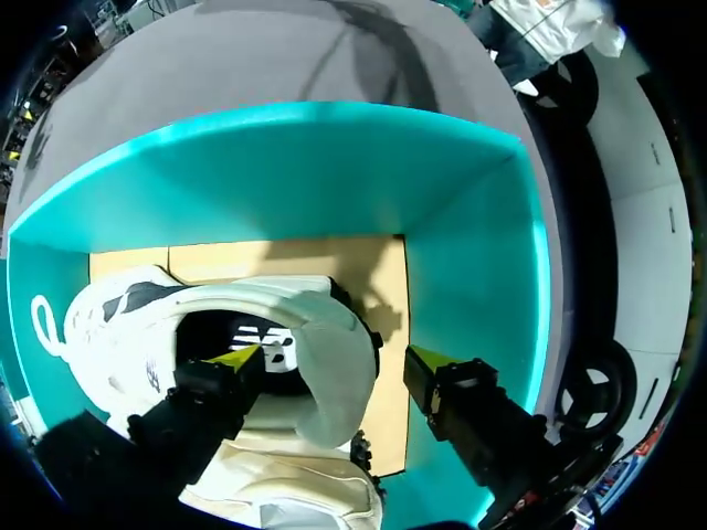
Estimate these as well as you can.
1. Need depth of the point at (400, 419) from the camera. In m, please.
About 0.189 metres.
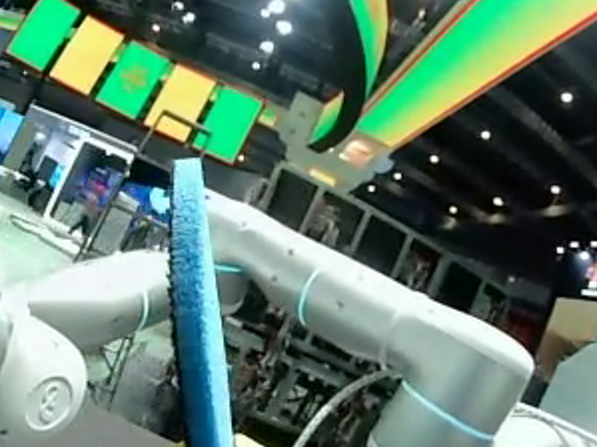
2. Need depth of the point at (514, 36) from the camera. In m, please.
About 3.923 metres.
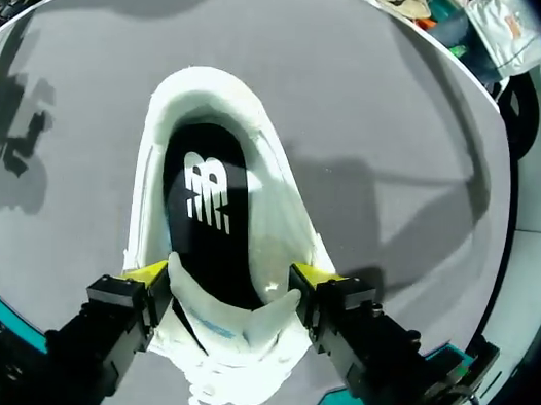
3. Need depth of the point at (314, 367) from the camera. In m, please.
About 0.216 metres.
